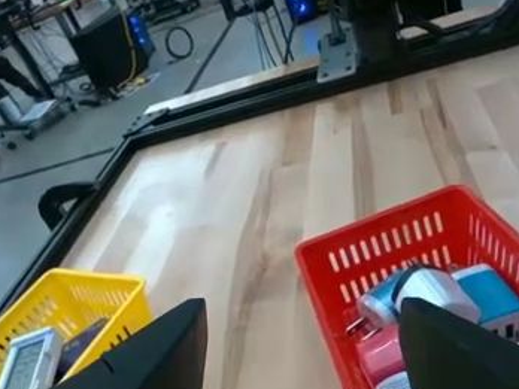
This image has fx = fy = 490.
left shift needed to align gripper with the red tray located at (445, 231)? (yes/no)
no
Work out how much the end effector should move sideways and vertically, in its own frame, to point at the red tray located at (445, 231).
10.7 cm right / 5.1 cm down
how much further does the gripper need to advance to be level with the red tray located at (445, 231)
19.6 cm
